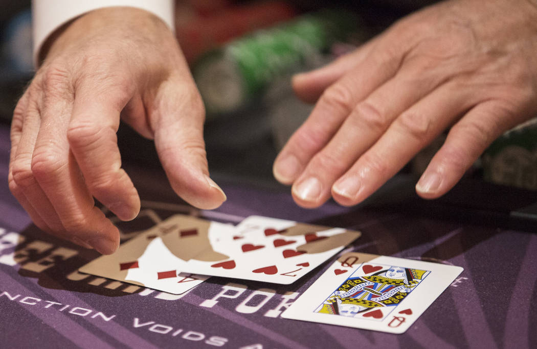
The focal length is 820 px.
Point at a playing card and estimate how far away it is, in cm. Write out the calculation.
Location: (271, 250)
Endpoints: (185, 263), (358, 235)
Span in the image = sqrt((358 - 185)^2 + (263 - 235)^2) = 175 px
True span ≈ 10.1 cm
Depth = focal length * true span / span in the image = 820 * 10.1 / 175 = 47.3 cm
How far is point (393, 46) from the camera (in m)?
0.553
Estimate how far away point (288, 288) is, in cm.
43.6
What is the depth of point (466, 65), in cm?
52.5
